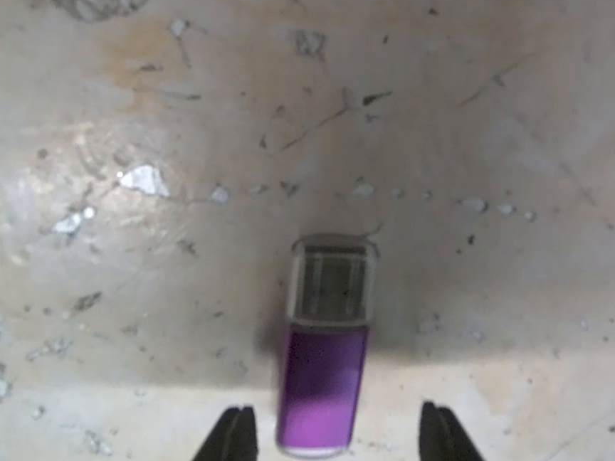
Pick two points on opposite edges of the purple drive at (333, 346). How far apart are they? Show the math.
Physical span ≈ 1.6 cm
Edges: (286, 342), (365, 350)
Span in the image = √((365 - 286)² + (350 - 342)²) = 79 px
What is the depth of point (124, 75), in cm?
7.8
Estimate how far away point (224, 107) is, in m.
0.082
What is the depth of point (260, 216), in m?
0.090
